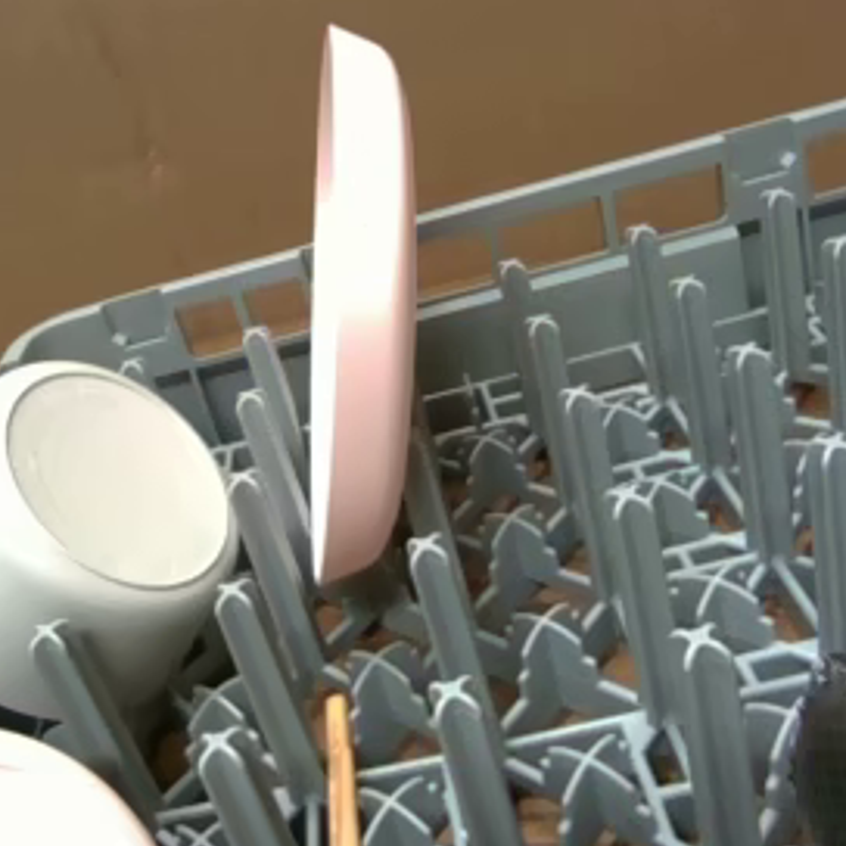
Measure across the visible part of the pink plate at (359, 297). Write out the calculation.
Real size ≈ 15.9 cm
Opposite edges: (362, 38), (362, 570)
Apparent size = 570 - 38 = 532 px
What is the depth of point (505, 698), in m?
0.322
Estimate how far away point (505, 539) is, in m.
0.354
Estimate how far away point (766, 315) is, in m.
0.430
